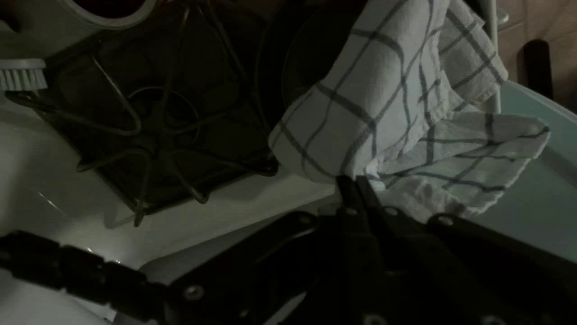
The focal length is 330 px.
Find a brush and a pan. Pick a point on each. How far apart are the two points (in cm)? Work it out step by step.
Brush: pixel (22, 74), depth ≈ 31.3 cm
Pan: pixel (311, 54), depth ≈ 30.4 cm
Difference across the image ≈ 27.3 cm
Depth difference = 31.3 - 30.4 = 0.9 cm
Straight-line distance = √(difference across the image² + depth difference²) = √(27.3² + 0.9²) = 27.3 cm
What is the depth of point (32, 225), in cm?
39.0
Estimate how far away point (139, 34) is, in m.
0.336
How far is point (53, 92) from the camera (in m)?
0.360
